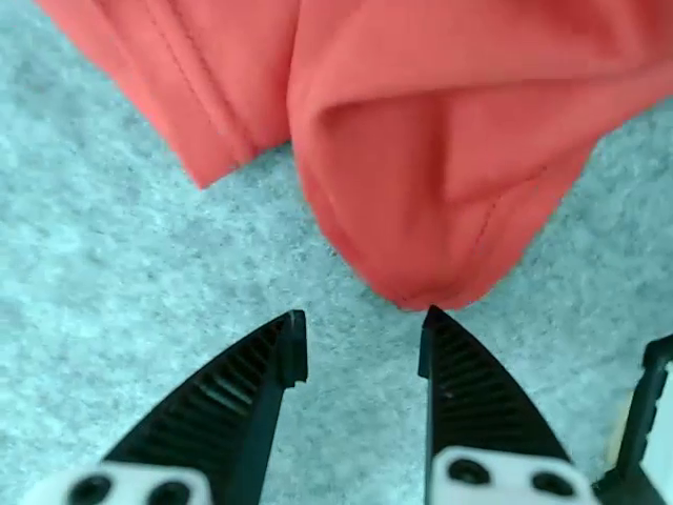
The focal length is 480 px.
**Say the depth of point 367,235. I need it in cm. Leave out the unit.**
13.1

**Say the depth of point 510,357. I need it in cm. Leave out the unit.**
16.5

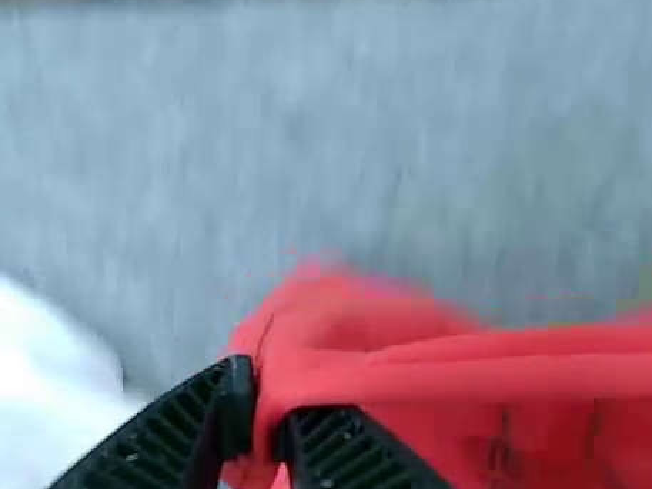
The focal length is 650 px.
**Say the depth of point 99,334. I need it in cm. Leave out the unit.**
23.5

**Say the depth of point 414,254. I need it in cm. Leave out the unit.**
24.3

